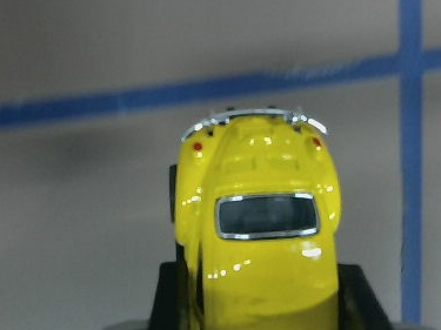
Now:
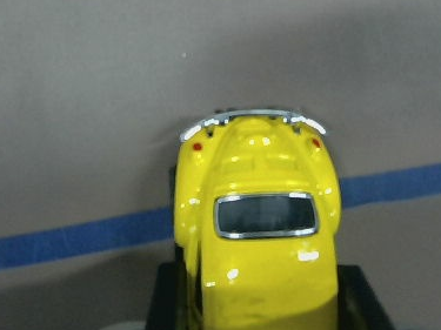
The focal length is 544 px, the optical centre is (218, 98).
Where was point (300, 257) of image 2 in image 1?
moved
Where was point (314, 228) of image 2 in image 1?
moved
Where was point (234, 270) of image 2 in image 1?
moved
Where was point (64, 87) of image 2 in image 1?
out of view
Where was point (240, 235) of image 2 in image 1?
moved
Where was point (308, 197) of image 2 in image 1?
moved
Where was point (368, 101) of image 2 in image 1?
out of view
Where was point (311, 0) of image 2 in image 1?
out of view
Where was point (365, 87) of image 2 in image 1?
out of view
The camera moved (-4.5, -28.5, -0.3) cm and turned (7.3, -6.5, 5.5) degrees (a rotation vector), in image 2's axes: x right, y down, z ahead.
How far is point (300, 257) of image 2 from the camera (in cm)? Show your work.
In image 1: it moved, so can't triangulate
Estimated depth ≈ 13.3 cm
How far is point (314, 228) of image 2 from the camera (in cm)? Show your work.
In image 1: it moved, so can't triangulate
Estimated depth ≈ 13.6 cm
